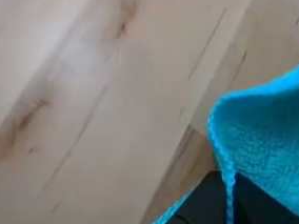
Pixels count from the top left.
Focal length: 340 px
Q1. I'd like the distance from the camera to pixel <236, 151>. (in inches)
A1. 4.2 inches

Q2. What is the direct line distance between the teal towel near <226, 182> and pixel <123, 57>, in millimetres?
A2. 44 millimetres

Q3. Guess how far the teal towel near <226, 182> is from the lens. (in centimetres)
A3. 9.3 centimetres

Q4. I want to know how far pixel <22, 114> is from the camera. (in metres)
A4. 0.081 metres

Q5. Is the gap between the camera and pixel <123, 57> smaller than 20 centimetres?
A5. yes

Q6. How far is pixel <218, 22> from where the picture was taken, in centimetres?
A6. 10.7 centimetres

